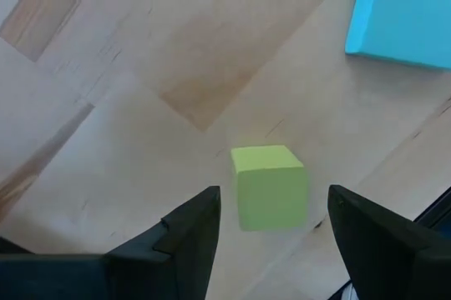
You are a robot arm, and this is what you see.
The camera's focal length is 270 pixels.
Query: what's the in-plane offset to the light green cube from the tool tip's line
Result: Left 0.002m, up 0.008m.
Query: Hey, is the teal block at (423, 32) within 0.2m of your fingertips right now? Answer yes or no.
Result: Yes.
